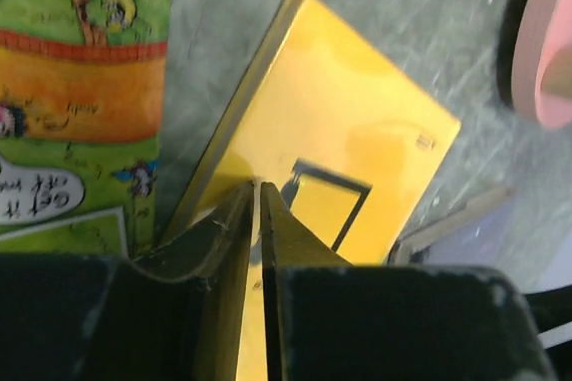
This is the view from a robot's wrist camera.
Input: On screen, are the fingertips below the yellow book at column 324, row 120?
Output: yes
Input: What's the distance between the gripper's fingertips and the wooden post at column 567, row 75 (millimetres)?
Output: 208
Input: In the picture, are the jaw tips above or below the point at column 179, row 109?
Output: below
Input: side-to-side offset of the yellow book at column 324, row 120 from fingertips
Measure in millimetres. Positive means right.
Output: 29
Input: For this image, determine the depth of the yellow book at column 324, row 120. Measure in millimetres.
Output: 163
